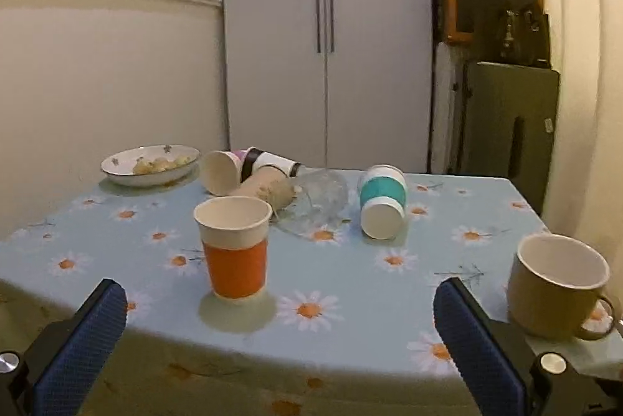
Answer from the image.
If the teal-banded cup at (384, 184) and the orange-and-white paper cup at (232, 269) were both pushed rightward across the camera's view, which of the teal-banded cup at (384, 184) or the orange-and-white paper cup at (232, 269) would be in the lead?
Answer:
the teal-banded cup
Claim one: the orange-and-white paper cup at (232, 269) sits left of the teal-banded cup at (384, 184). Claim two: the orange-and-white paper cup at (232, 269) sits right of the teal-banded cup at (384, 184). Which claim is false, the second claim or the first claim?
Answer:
the second claim
